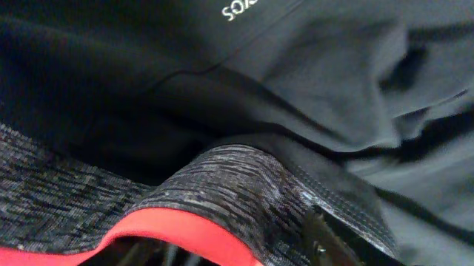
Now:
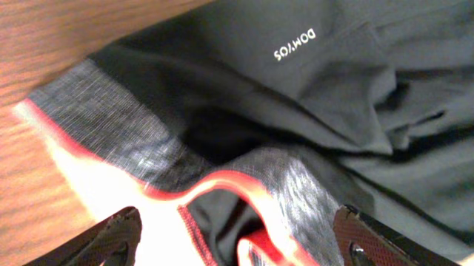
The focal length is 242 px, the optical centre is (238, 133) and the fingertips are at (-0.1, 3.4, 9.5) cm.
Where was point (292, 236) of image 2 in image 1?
out of view
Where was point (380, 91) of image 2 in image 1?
[385, 62]
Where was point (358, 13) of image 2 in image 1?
out of view
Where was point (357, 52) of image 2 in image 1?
[350, 3]
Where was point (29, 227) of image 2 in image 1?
out of view
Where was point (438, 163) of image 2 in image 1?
[459, 153]
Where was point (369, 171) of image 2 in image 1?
[371, 175]
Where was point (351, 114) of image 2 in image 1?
[343, 99]
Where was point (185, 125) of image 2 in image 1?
[78, 133]
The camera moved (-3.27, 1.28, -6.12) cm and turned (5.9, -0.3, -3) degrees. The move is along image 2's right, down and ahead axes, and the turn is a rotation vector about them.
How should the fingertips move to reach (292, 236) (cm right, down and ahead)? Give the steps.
In image 1: out of view, so can't triangulate
Depth: about 13.8 cm
Right of the camera = (x - centre x) * depth / focal length = (292 - 238) * 13.8 / 242 = 3.1 cm
Down from the camera = (y - centre y) * depth / focal length = (236 - 133) * 13.8 / 242 = 5.9 cm
Offset = (right, down, depth) - fingertips = (3.1, 5.9, 13.8) - (-0.1, 3.4, 9.5) = (3.2, 2.5, 4.3) cm
Would the fingertips close on that exact spot? no
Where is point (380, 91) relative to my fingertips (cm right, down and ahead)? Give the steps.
In image 1: (385, 62)
Lens distortion: small
Without the rotation = (385, 62) rotated by (-5.9, 0.3, 3) degrees = (386, 96)
Parallax in x = 386 - 380 = 6 px, too small to triangulate
Depth: about 21.2 cm
Right of the camera: about 12.6 cm
Down from the camera: about -3.7 cm
Offset = (right, down, depth) - fingertips = (12.6, -3.7, 21.2) - (-0.1, 3.4, 9.5) = (12.7, -7.1, 11.7) cm
Would the fingertips close on that exact spot? no
